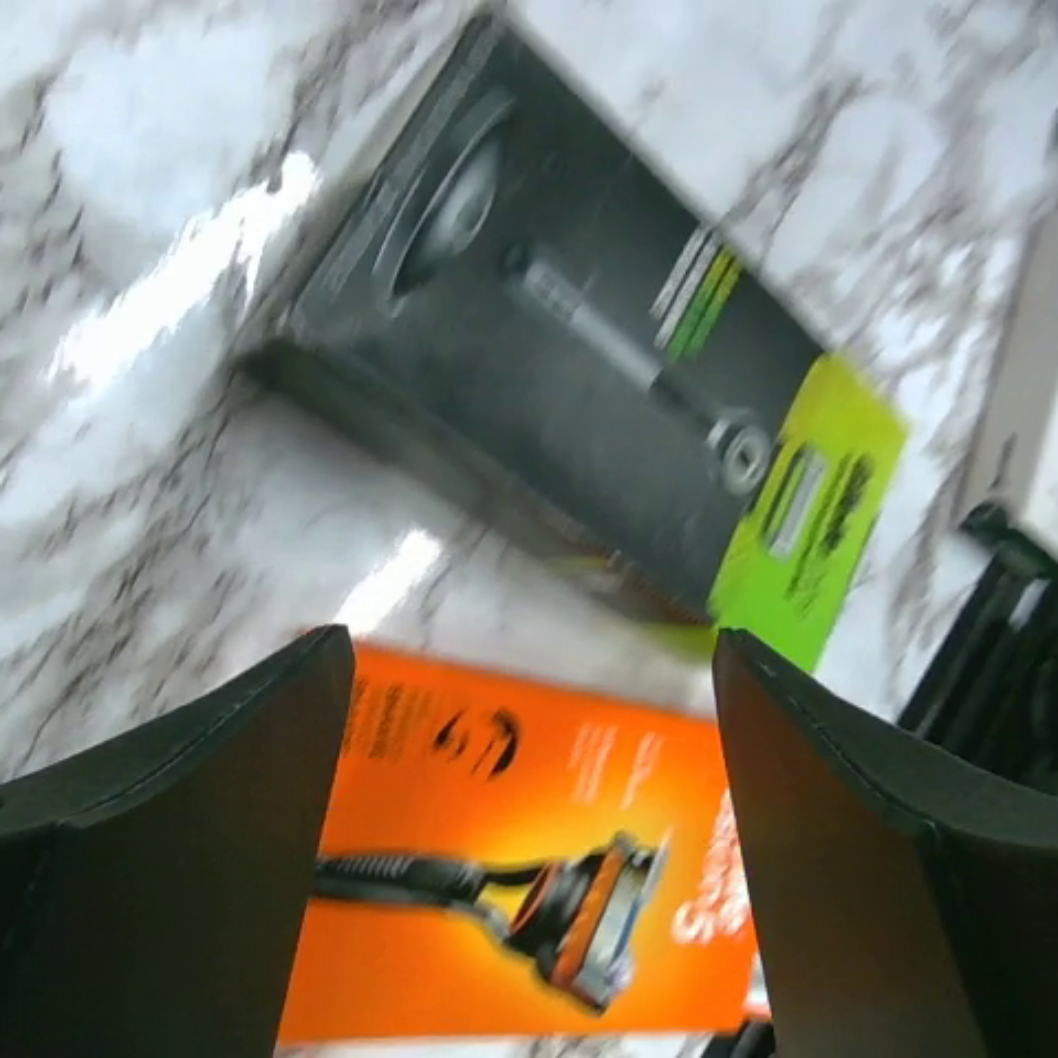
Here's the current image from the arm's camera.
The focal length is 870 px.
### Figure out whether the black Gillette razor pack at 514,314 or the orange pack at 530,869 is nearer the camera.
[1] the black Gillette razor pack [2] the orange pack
[1]

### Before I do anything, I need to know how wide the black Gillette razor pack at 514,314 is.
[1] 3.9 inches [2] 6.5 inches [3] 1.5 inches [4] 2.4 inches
[1]

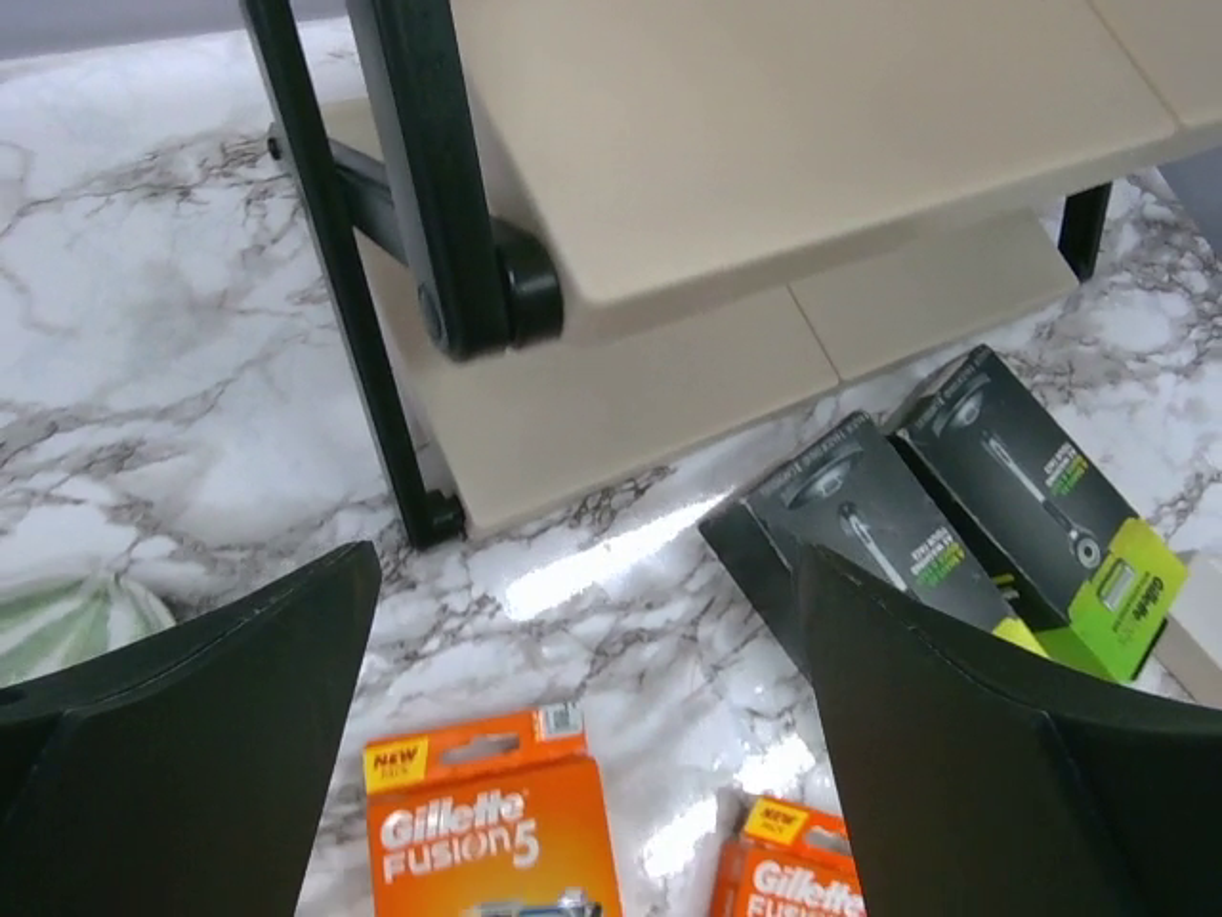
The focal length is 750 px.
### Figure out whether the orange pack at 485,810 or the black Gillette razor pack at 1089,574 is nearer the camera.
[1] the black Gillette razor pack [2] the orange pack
[2]

